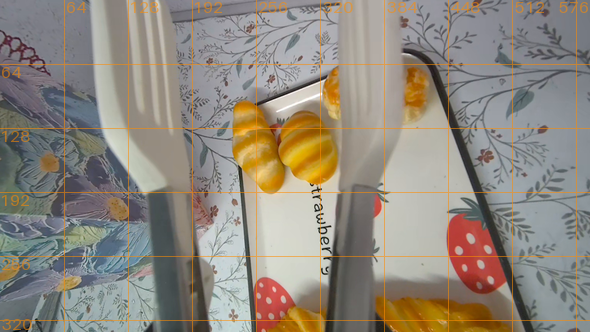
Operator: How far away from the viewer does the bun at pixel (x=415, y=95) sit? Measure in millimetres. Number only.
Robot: 264
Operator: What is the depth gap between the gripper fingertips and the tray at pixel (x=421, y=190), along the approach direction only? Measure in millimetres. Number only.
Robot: 169
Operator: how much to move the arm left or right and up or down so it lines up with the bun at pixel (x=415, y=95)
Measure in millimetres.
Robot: 154 right and 20 up
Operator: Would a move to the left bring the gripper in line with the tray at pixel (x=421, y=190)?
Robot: No.
